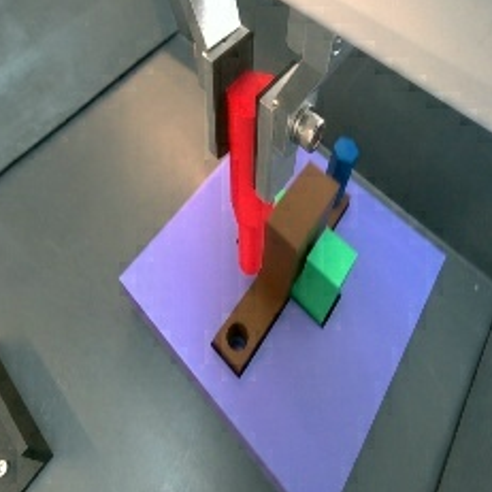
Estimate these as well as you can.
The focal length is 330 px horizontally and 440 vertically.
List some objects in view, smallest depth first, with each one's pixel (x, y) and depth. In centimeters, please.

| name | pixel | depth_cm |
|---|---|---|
| brown block | [303, 214] | 25.3 |
| green block | [331, 260] | 26.5 |
| blue peg | [343, 156] | 29.6 |
| brown block | [335, 216] | 33.8 |

